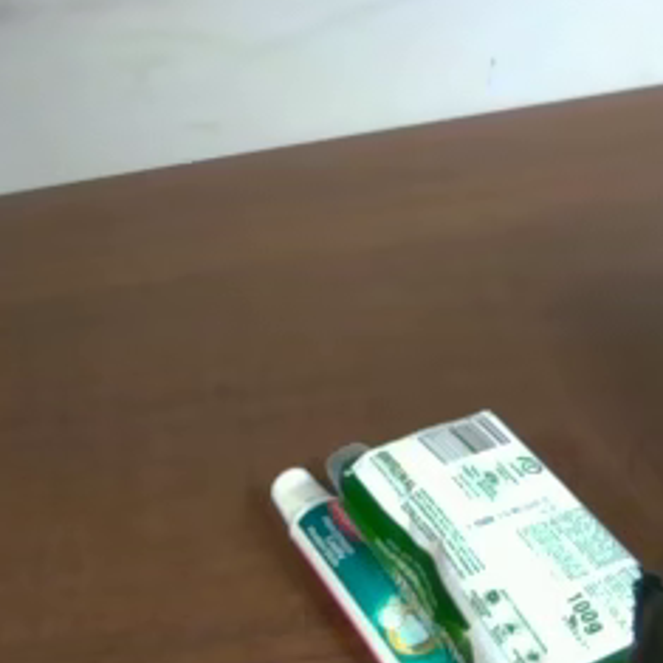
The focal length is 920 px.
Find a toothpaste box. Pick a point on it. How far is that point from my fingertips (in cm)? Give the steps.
Where the fingertips would meet: pixel (185, 636), depth ≈ 9.5 cm
Toothpaste box: pixel (503, 554), depth ≈ 24.5 cm
Forward = object depth - fingertip depth = 24.5 - 9.5 = 15.0 cm
Right of the fingertips ≈ 8.4 cm
Down from the fingertips ≈ 3.1 cm
Straight-line distance = sqrt(forward^2 + right^2 + down^2) = sqrt(15.0^2 + 8.4^2 + 3.1^2) = 17.5 cm
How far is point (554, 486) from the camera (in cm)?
26.4
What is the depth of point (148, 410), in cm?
40.6
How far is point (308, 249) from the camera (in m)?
0.499
